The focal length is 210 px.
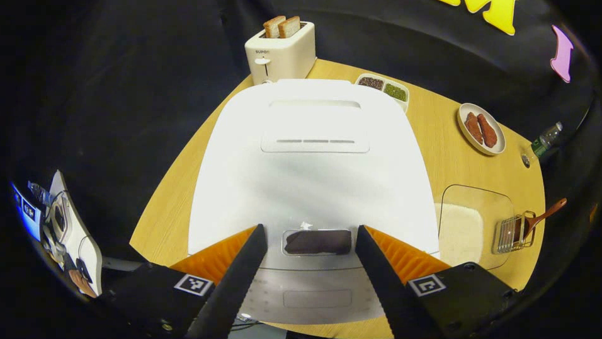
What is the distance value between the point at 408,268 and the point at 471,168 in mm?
433

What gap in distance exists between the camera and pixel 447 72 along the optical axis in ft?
1.507

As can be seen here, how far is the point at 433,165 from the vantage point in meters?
0.359

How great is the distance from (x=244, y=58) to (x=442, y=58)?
0.756m

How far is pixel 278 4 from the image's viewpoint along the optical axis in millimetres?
440

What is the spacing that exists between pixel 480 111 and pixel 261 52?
650mm

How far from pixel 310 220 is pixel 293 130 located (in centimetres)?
10.1

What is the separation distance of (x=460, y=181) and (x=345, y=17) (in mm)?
610

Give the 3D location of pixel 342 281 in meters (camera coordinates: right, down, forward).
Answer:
(0.031, 0.103, 0.135)

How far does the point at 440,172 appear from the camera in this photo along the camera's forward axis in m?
0.350

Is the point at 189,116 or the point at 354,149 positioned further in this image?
the point at 189,116

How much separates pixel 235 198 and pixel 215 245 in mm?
56

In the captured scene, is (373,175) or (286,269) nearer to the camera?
(286,269)

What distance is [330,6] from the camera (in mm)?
413

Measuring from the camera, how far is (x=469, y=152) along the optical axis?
0.369m

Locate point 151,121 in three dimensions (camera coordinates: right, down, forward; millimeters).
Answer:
(-545, -179, 556)

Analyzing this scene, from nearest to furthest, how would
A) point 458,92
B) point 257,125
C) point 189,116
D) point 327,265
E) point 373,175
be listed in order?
1. point 327,265
2. point 373,175
3. point 257,125
4. point 458,92
5. point 189,116

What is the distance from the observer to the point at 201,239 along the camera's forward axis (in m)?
0.150

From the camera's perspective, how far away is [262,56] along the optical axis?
1.157ft

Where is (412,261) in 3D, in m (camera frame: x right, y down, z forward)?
(0.064, 0.065, 0.095)

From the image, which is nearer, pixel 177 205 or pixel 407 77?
pixel 177 205

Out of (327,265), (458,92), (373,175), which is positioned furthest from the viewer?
(458,92)

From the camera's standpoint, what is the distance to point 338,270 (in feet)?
0.460
